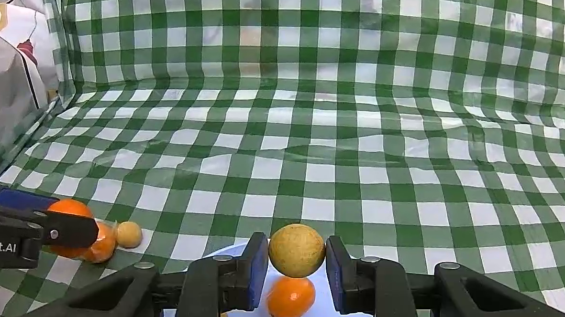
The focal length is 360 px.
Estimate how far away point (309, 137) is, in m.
0.471
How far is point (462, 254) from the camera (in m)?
0.324
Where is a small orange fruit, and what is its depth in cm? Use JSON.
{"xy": [291, 297], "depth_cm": 25.4}
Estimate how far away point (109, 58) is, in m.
0.554
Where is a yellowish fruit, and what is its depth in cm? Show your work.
Position in the image: (296, 247)
Opposite edges: (296, 223), (296, 278)
Apparent size = 278 - 223 = 55 px
True size ≈ 2.2 cm
Distance = focal length × true size / apparent size = 360 × 2.2 / 55 = 14.4 cm
